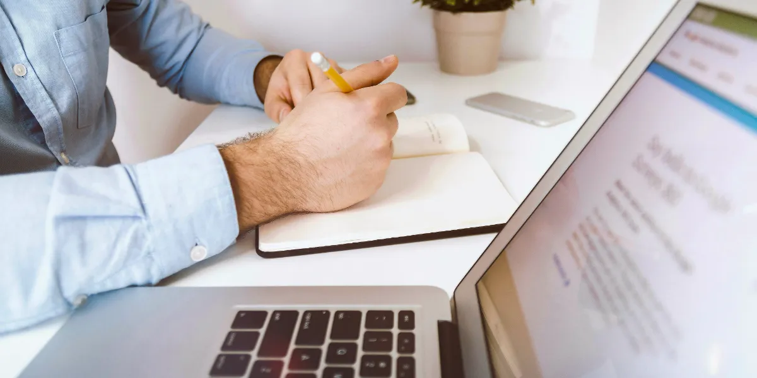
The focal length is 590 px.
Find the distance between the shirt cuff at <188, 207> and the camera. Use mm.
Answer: Somewhere near 410 mm.
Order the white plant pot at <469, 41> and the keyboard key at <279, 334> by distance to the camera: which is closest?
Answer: The keyboard key is closest.
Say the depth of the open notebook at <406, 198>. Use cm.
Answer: Its depth is about 46.8 cm.
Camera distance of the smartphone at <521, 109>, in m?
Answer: Approximately 0.674 m.
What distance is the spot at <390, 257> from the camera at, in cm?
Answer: That's 41.0 cm.
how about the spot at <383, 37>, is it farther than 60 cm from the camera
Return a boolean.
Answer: True
